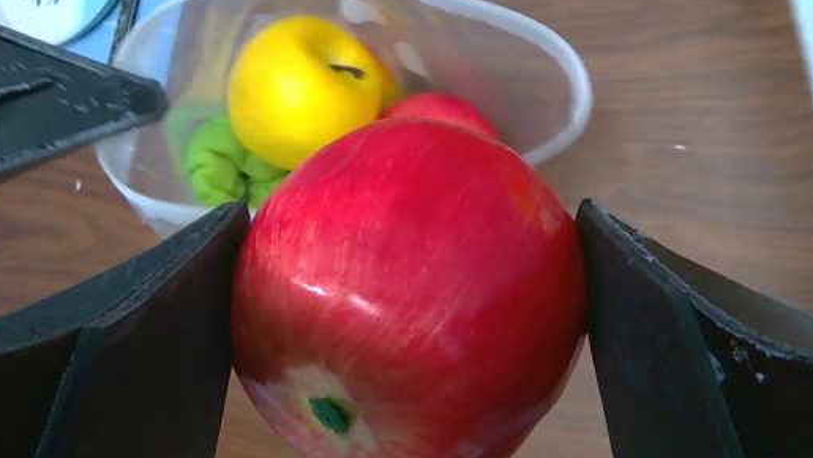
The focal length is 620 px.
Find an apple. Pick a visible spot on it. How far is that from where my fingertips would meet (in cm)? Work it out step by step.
Where the fingertips would meet: pixel (414, 217), depth ≈ 14.9 cm
Apple: pixel (409, 286), depth ≈ 10.6 cm
Forward = object depth - fingertip depth = 10.6 - 14.9 = -4.3 cm
Right of the fingertips ≈ 0.0 cm
Down from the fingertips ≈ 0.7 cm
Distance = √(forward² + right² + down²) = √((-4.3)² + 0.0² + 0.7²) = 4.4 cm
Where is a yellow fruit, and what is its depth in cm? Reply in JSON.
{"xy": [307, 84], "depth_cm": 27.6}
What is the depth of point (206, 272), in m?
0.112
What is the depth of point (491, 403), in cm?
10.6
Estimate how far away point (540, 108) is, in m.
0.337
